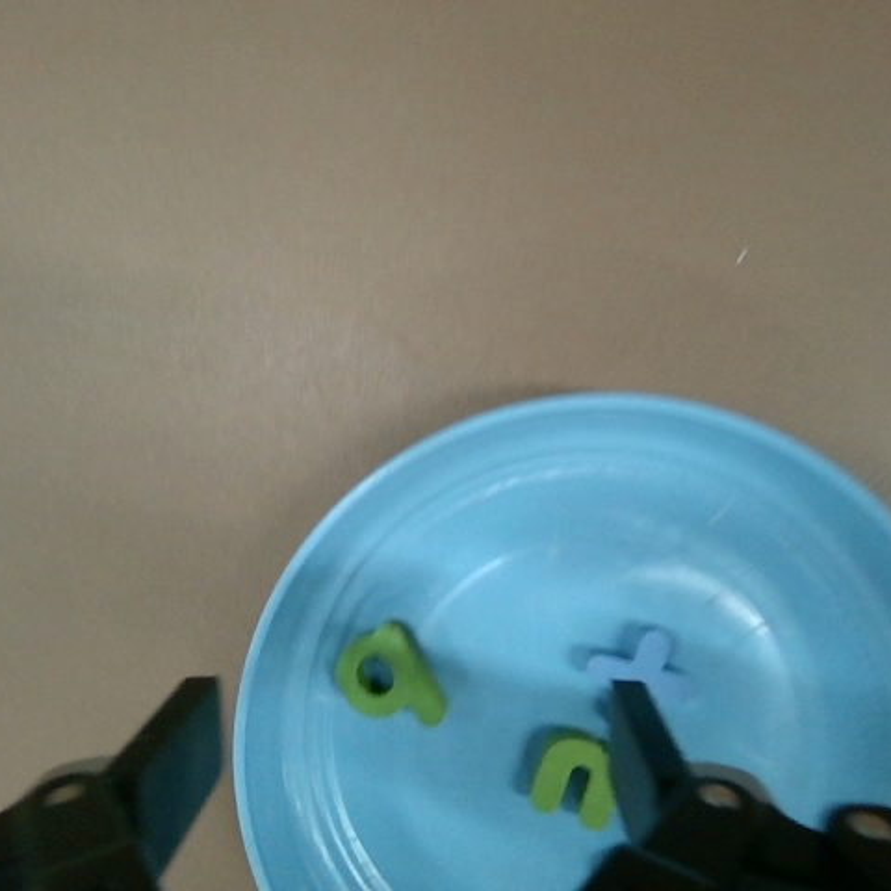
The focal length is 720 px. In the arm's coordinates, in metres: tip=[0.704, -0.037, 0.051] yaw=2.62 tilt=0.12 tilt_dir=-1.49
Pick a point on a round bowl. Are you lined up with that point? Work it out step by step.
Round bowl: pixel (388, 676)
Where the gripper would land: (434, 667)
Offset right in the image ≈ -0.013 m
Offset up in the image ≈ -0.003 m
Image right, in the arm's axes = (cos(yaw), sin(yaw)) = (cos(2.62), sin(2.62)) = (-0.867, 0.498)
Image up, in the arm's axes = (-sin(yaw), cos(yaw)) = (-0.498, -0.867)
Move = offset right × image right + offset up × image up = -0.013 × (-0.867, 0.498) + (-0.003) × (-0.498, -0.867) = (0.013, -0.004) m
Target = tip + move = (0.704, -0.037) + (0.013, -0.004) = (0.717, -0.041) m
Length of the move = √(0.013² + (-0.004)²) = 0.014 m
Lined up (within 0.02 m)? 0.014 < 0.02, so yes
